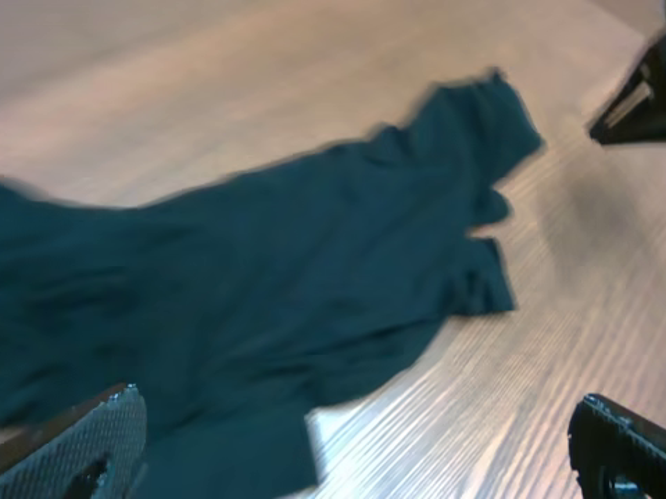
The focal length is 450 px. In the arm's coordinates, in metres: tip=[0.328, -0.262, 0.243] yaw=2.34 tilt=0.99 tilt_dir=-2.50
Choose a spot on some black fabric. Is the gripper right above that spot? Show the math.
Black fabric: at (250, 295)
Going straight down, the gripper lands at: (291, 477)
Gap right in the picture ≈ -0.042 m
Gap up in the picture ≈ 0.129 m
Picture right, in the arm's axes = (cos(yaw), sin(yaw)) = (cos(2.34), sin(2.34)) = (-0.696, 0.718)
Picture up, in the arm's axes = (-sin(yaw), cos(yaw)) = (-0.718, -0.696)
Move = gap right × picture right + gap up × picture up = -0.042 × (-0.696, 0.718) + 0.129 × (-0.718, -0.696) = (-0.063, -0.120) m
Goal = tip + move = (0.328, -0.262) + (-0.063, -0.120) = (0.265, -0.382) m
Length of the move = √((-0.063)² + (-0.120)²) = 0.136 m
Lined up (within 0.02 m)? 0.136 ≥ 0.02, so no
